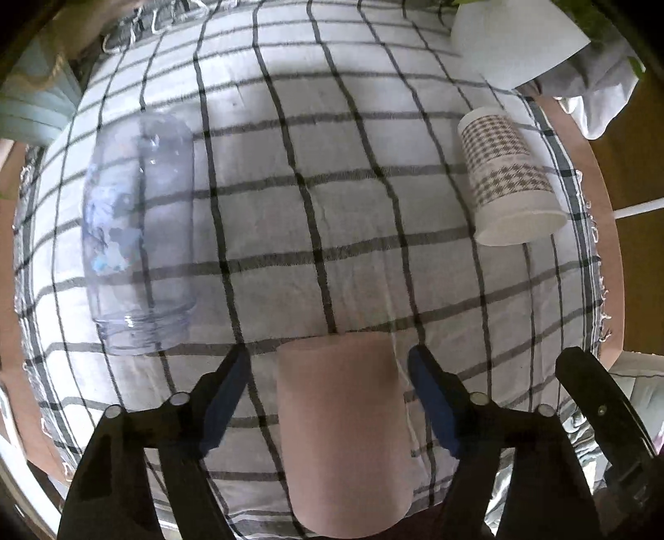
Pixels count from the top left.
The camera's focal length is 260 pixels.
1. Of the checked cloth at x=332, y=166 and the pink cup at x=345, y=436, which lies nearer to the camera?
The pink cup.
2. Of the surface at x=467, y=370 and the surface at x=238, y=381, which lies nearer to the camera?
The surface at x=238, y=381.
3. Of the surface at x=478, y=89 and the surface at x=462, y=140, which lies nearer to the camera?
The surface at x=462, y=140.
4. Of the surface at x=358, y=389 and the surface at x=445, y=474, which lies nearer to the camera?
The surface at x=358, y=389.
5. What depth does the camera see the surface at x=416, y=89 at?
169 millimeters.
6. Please estimate how far the pink cup at x=345, y=436 lies from the surface at x=445, y=474.
149 millimeters.
